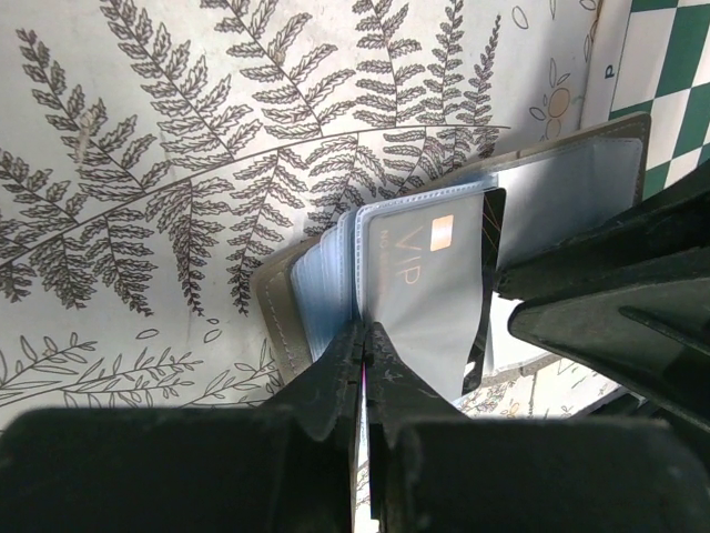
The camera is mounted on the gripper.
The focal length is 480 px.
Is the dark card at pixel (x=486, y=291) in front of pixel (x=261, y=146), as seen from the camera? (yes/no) No.
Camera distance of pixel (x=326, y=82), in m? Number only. 0.120
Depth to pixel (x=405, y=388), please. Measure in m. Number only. 0.090
